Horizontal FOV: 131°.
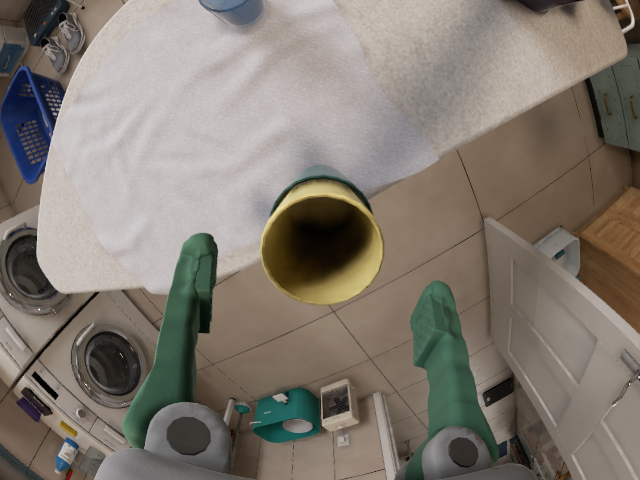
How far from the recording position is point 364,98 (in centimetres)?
25.2

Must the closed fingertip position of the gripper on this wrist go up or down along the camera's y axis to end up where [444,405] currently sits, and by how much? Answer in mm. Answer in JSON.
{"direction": "down", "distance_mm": 31}

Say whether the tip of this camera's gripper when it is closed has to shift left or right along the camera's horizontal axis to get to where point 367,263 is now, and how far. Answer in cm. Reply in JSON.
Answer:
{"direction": "right", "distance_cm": 3.0}

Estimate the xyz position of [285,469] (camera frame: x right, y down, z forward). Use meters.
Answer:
(-0.240, 1.596, 1.483)

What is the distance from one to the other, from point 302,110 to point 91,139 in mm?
270

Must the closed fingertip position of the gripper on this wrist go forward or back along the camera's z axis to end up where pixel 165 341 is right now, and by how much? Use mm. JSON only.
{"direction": "back", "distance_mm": 68}

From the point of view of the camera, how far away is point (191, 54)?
0.226m

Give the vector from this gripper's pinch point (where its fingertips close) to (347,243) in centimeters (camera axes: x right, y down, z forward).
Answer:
(2.2, -1.8, 9.1)

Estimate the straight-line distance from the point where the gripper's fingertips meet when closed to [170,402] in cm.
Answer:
9.2

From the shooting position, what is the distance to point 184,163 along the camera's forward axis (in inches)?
10.79

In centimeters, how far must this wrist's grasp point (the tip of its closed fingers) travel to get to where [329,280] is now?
6.0

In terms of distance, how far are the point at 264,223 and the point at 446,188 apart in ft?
3.615

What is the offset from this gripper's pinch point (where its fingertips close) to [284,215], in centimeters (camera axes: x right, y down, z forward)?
(-2.9, -4.1, 8.7)

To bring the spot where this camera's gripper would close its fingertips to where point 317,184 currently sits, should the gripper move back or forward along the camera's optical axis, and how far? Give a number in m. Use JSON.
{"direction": "forward", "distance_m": 0.040}

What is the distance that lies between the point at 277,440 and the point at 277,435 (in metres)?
0.044

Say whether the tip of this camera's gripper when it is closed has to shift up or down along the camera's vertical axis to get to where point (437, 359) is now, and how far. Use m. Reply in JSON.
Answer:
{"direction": "down", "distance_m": 0.025}

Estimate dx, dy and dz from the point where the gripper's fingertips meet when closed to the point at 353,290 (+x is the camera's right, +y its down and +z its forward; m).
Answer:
(0.020, 0.010, 0.038)

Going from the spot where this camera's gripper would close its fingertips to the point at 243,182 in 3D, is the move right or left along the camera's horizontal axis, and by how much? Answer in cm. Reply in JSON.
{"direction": "left", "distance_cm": 8.1}

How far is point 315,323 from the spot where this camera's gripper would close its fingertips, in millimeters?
1394

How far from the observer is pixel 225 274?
332mm
